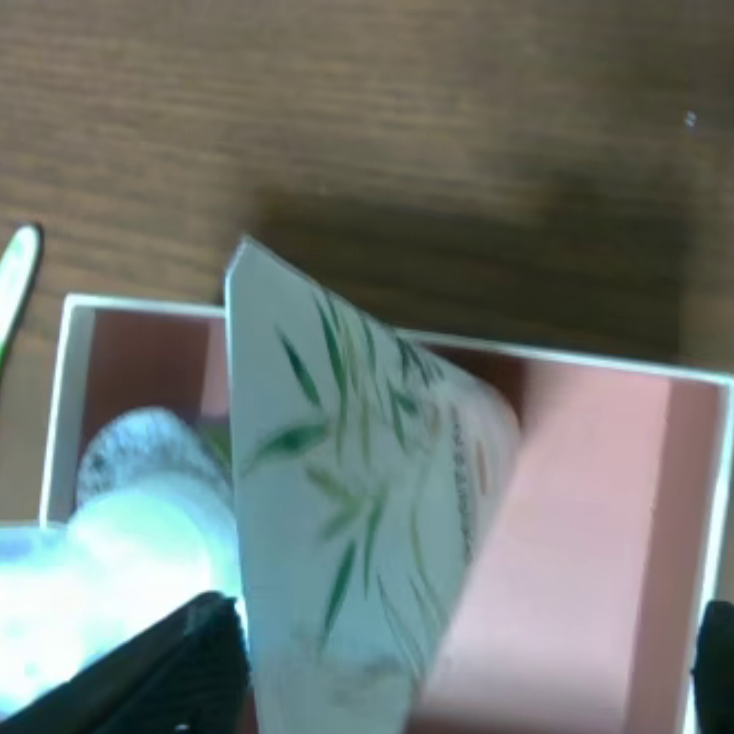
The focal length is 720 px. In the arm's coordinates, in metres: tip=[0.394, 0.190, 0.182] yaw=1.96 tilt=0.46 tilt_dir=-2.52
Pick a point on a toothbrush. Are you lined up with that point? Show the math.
Toothbrush: at (12, 277)
Going straight down, the gripper lands at: (515, 492)
Offset right in the image ≈ -0.213 m
Offset up in the image ≈ 0.087 m
Image right, in the arm's axes = (cos(yaw), sin(yaw)) = (cos(1.96), sin(1.96)) = (-0.379, 0.925)
Image up, in the arm's axes = (-sin(yaw), cos(yaw)) = (-0.925, -0.379)
Move = offset right × image right + offset up × image up = -0.213 × (-0.379, 0.925) + 0.087 × (-0.925, -0.379) = (0.000, -0.230) m
Target = tip + move = (0.394, 0.190) + (0.000, -0.230) = (0.394, -0.040) m
Distance to move = √(0.000² + (-0.230)²) = 0.230 m
Lined up (within 0.02 m)? 0.230 ≥ 0.02, so no
